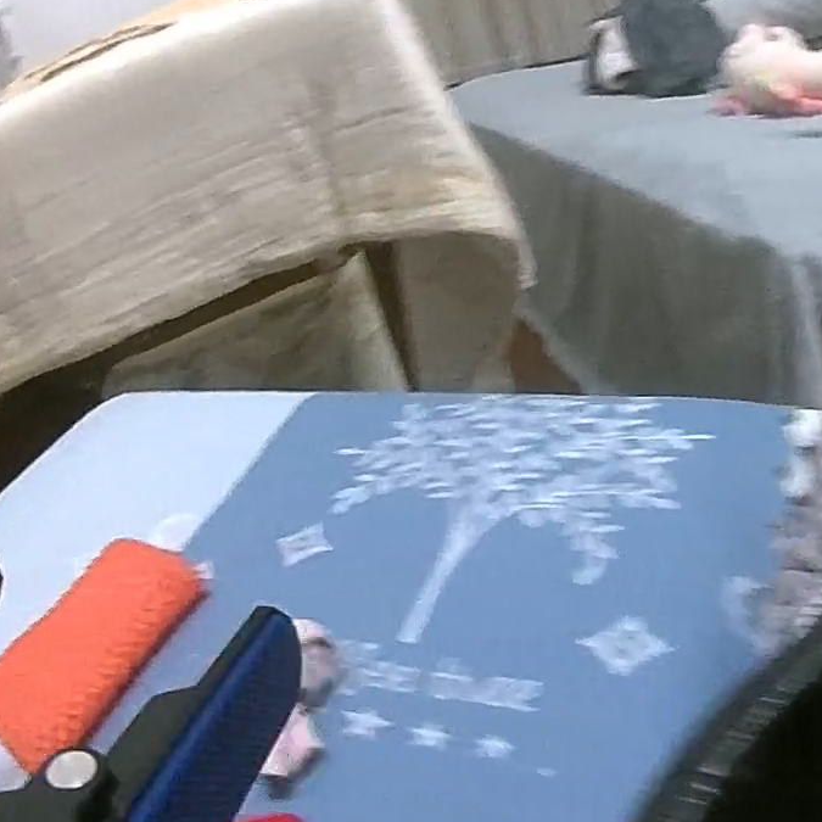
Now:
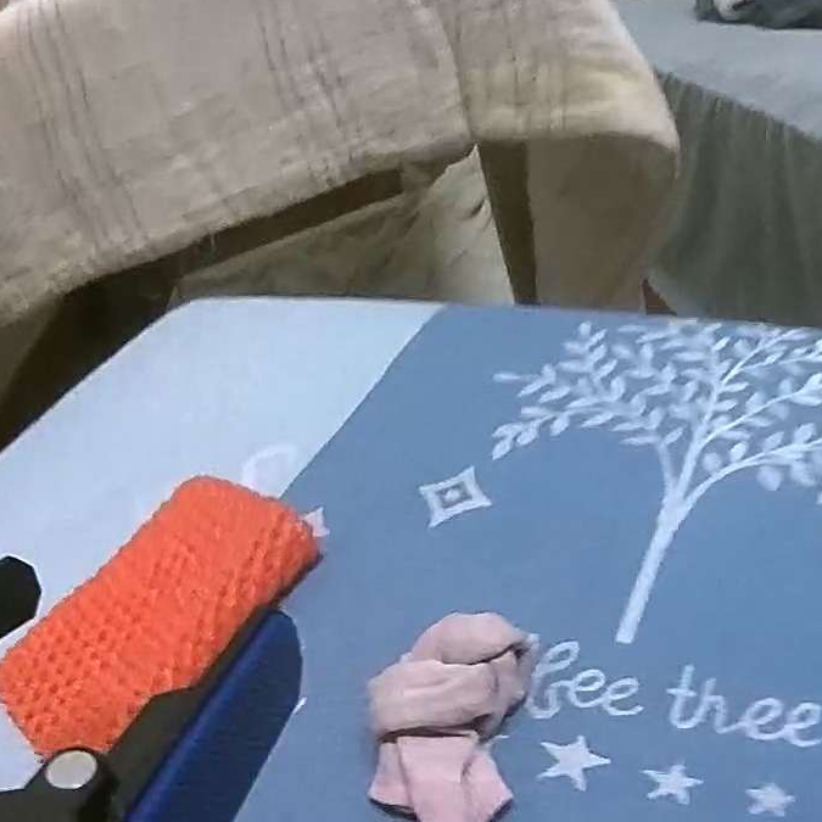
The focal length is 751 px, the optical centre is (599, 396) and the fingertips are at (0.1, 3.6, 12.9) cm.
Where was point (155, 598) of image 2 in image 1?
[89, 632]
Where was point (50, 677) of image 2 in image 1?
[12, 693]
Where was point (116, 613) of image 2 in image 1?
[61, 644]
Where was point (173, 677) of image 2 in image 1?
[102, 692]
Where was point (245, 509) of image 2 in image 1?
[155, 562]
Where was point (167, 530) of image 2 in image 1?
[97, 580]
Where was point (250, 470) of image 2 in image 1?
[159, 532]
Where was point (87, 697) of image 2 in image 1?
[40, 705]
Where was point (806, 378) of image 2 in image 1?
[575, 437]
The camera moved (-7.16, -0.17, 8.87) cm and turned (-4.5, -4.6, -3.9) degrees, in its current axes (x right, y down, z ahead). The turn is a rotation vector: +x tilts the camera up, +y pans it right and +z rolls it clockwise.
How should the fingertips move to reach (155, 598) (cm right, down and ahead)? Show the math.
Match in image 1: (89, 632)
Lens distortion: too large to triangulate
Estimated depth ≈ 24.7 cm
Right of the camera ≈ -17.3 cm
Down from the camera ≈ 7.9 cm
From the fingertips = (right, down, depth) - fingertips = (-17.3, 7.9, 24.7) - (0.1, 3.6, 12.9) = (-17.4, 4.3, 11.8) cm
If I closed now, would that point be between the fingertips? no
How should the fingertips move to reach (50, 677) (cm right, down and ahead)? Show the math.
Match in image 1: (12, 693)
Lens distortion: too large to triangulate
Estimated depth ≈ 21.6 cm
Right of the camera ≈ -21.2 cm
Down from the camera ≈ 10.8 cm
From the fingertips = (right, down, depth) - fingertips = (-21.2, 10.8, 21.6) - (0.1, 3.6, 12.9) = (-21.3, 7.2, 8.7) cm
If I closed now, would that point be between the fingertips? no
